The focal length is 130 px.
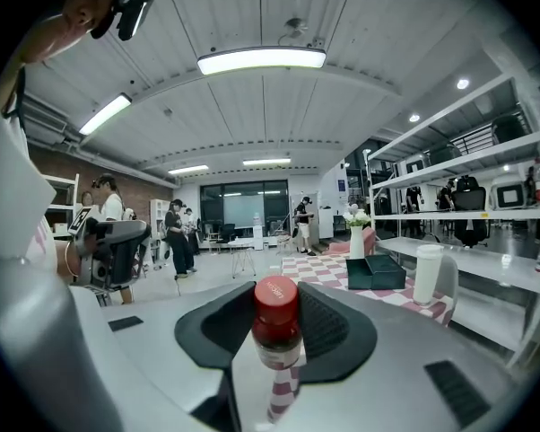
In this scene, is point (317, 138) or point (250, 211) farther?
point (250, 211)

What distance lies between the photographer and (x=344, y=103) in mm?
1735

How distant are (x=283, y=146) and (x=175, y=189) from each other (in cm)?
493.9

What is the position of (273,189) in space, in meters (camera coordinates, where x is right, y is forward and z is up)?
(0.122, 5.380, 1.086)

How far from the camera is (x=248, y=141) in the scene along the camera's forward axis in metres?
3.065

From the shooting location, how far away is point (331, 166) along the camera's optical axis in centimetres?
418.4

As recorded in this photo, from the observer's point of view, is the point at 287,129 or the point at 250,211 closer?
the point at 287,129

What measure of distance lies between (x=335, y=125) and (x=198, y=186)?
529.8cm

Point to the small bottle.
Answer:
(278, 327)

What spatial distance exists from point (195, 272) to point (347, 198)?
5779 mm

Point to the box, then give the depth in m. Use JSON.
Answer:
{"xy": [376, 271], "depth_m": 0.443}

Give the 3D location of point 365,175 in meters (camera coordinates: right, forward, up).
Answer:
(4.418, 5.312, 1.888)

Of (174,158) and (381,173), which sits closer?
(174,158)

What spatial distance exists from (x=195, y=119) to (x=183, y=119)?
0.241 m

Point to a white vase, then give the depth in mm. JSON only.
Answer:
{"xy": [356, 241], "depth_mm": 763}

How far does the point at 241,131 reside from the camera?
263.1 centimetres

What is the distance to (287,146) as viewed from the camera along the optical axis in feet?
10.223

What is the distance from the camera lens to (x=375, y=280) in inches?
17.19

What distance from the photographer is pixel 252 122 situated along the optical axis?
2356 millimetres

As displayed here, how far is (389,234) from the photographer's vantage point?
2.934 metres
